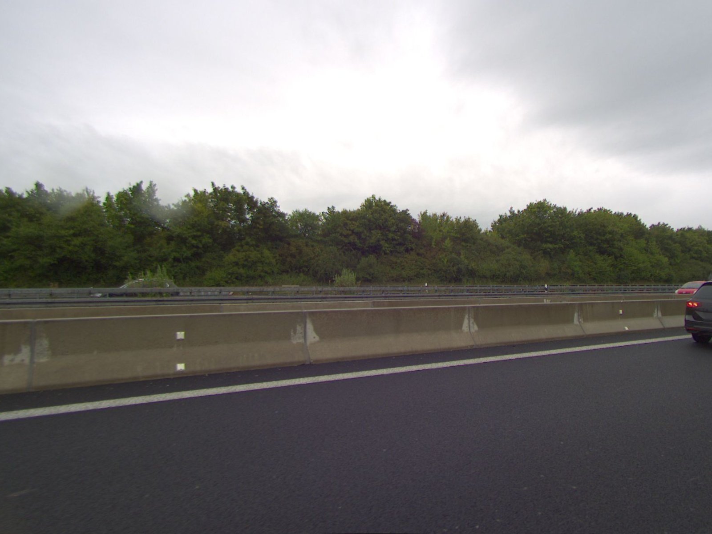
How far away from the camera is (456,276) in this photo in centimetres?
5997

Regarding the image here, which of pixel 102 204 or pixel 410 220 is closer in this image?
pixel 102 204

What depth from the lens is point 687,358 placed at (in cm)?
752

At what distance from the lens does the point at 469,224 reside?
66244 mm

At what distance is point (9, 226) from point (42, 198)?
5177 millimetres

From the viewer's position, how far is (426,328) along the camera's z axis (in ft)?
27.0

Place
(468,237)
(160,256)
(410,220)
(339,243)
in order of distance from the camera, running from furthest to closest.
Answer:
(468,237), (410,220), (339,243), (160,256)

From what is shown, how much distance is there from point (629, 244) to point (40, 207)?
84.2 m

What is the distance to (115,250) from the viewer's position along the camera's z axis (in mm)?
46733

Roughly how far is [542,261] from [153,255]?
2119 inches

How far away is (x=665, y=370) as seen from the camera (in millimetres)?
6543

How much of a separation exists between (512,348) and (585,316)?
352cm

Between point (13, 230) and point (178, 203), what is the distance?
15.3 meters

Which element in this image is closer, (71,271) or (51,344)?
(51,344)

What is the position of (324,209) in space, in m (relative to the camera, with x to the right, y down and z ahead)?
(-4.21, -7.49, 59.47)

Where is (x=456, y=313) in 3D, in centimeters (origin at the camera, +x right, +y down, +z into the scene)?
(202, 88, 865)

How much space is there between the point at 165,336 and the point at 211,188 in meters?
50.1

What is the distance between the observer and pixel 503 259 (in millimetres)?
63376

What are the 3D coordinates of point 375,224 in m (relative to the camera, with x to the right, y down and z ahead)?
(2.93, -6.06, 64.58)

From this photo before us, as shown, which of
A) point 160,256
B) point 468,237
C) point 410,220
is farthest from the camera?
point 468,237

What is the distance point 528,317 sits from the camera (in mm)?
9602

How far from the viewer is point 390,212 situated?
62.3 meters

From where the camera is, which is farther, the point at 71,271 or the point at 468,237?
the point at 468,237
